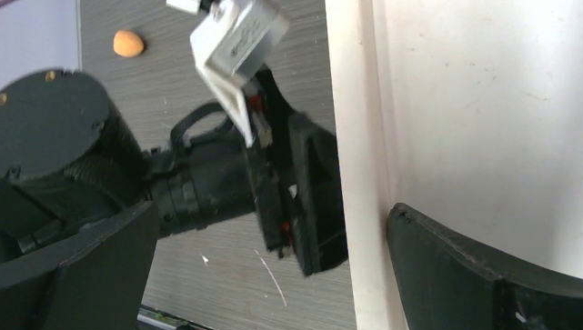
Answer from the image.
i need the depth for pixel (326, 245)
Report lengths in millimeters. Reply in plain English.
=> The estimated depth of pixel (326, 245) from the camera is 231 mm.
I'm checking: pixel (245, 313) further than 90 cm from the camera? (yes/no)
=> No.
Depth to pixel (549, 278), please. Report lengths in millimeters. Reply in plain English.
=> From where the picture was taken, pixel (549, 278) is about 80 mm away.
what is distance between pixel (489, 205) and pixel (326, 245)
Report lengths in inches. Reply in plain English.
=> The real-world distance between pixel (489, 205) and pixel (326, 245) is approximately 3.7 in.
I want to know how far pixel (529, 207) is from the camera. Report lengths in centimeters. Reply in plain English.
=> The camera is separated from pixel (529, 207) by 16.7 cm.
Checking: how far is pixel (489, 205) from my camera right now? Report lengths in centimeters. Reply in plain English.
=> From the lens, pixel (489, 205) is about 17.0 cm away.
